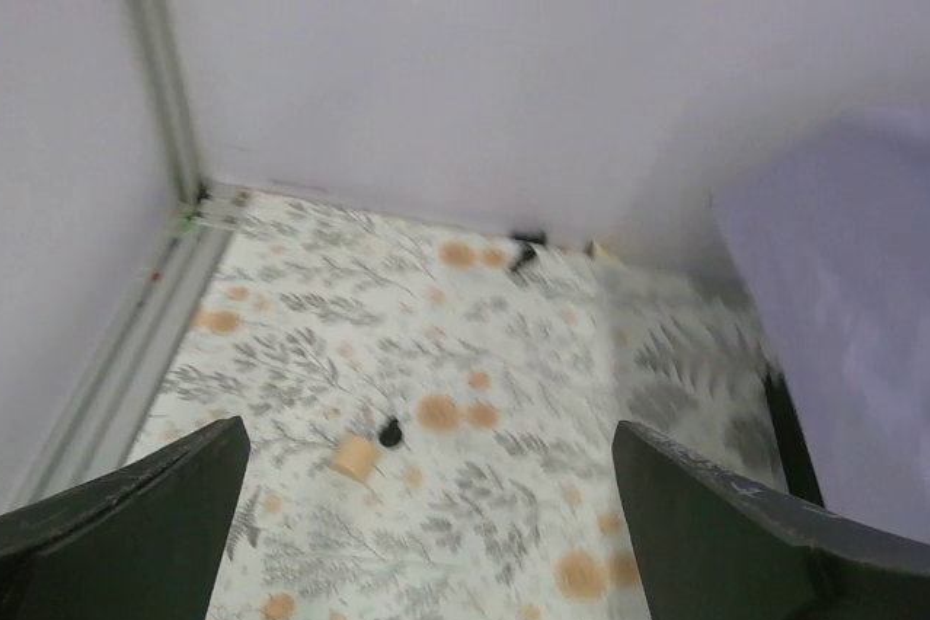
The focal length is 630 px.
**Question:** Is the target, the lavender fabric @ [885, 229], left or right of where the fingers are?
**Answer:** right

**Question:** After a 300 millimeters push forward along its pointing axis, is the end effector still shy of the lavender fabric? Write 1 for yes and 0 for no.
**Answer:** 0

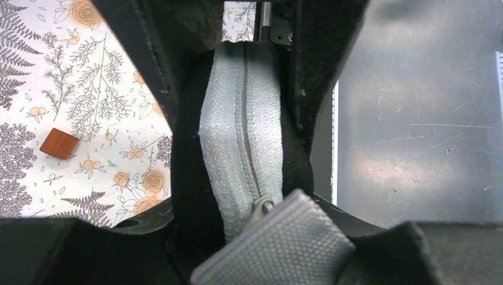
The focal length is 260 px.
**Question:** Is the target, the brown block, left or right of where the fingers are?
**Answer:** left

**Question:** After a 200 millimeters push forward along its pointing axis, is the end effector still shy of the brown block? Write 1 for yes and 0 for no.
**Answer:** 0

